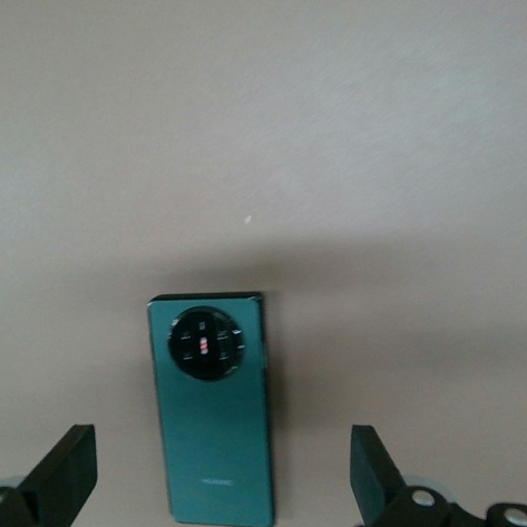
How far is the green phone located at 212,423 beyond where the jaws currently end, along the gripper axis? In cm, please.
10.1 centimetres.

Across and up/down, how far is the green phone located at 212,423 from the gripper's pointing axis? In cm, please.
Left 1.4 centimetres, down 4.1 centimetres.

